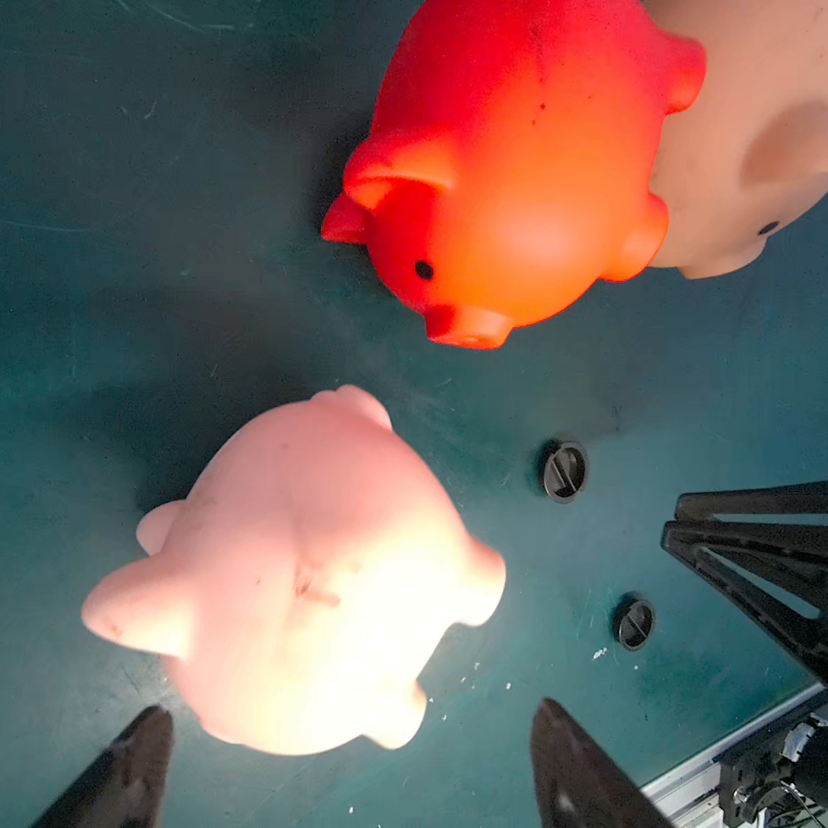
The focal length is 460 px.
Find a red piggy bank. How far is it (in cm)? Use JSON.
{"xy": [496, 202], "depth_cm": 14.1}
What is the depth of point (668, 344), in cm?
30.4
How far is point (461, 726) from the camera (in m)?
0.285
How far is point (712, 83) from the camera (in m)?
0.172
